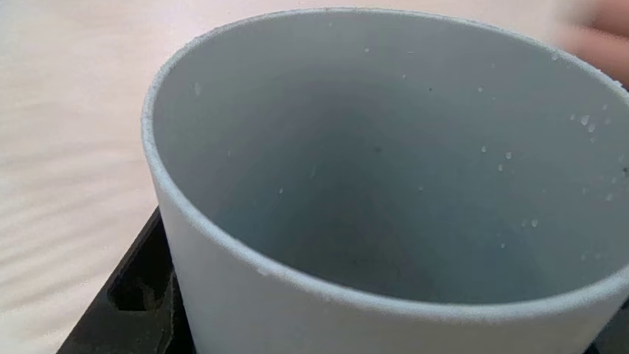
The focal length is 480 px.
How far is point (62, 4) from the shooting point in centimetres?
70.7

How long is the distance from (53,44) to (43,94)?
0.424 ft

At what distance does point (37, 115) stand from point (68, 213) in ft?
0.539

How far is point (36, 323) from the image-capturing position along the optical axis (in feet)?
0.925

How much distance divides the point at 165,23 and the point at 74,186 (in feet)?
1.178

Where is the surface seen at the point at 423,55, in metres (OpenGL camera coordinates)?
(0.024, 0.026, -0.105)

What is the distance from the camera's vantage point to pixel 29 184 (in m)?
0.388

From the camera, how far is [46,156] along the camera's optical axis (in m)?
0.420

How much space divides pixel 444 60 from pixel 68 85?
1.696ft

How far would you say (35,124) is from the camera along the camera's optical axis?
0.460m

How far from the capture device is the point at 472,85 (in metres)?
0.103

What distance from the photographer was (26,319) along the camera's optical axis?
0.283m

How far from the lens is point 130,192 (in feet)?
1.275

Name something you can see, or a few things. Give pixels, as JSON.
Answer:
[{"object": "cup", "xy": [409, 211]}]

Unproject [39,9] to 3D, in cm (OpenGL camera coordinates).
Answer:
(-38.8, 23.6, -68.2)
